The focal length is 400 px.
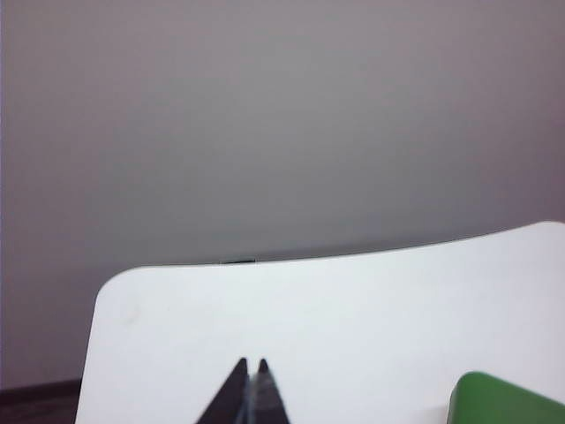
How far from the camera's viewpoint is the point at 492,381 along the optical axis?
33.0 centimetres

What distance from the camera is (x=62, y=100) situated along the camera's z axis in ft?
2.10

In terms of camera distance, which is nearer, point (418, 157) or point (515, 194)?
point (418, 157)

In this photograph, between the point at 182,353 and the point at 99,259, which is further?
the point at 99,259

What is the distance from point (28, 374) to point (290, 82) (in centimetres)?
91.6

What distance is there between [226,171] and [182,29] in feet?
0.85

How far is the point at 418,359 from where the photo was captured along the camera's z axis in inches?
15.96

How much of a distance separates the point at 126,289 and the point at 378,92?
0.57 meters

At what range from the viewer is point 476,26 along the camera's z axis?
2.458 ft

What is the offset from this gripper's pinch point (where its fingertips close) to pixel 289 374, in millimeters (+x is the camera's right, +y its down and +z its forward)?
(8, 114, 283)

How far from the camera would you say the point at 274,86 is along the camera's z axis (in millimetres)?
713

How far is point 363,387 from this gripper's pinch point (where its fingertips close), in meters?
0.31

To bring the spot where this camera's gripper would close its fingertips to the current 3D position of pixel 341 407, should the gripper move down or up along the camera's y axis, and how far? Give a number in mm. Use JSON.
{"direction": "down", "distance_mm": 133}

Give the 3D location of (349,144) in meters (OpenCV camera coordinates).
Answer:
(0.120, -0.140, 0.816)

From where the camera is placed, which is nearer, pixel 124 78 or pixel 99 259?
pixel 124 78

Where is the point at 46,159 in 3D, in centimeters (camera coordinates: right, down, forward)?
(-41.5, -9.1, 68.6)

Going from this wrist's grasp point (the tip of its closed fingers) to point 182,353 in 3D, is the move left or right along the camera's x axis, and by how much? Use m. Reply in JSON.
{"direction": "left", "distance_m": 0.095}

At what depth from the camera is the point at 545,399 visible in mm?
319

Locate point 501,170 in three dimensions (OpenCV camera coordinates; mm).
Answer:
(501, -102, 953)

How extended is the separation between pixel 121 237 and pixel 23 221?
16.8cm

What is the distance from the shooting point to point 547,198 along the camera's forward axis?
1039mm

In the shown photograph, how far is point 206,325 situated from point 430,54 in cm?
63.8

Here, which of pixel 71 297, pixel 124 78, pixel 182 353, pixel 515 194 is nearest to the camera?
pixel 182 353

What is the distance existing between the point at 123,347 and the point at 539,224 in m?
0.63

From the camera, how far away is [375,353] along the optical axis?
0.41 meters

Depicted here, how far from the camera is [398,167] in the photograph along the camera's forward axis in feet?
2.88

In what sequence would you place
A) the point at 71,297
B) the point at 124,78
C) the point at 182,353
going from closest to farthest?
the point at 182,353 < the point at 124,78 < the point at 71,297
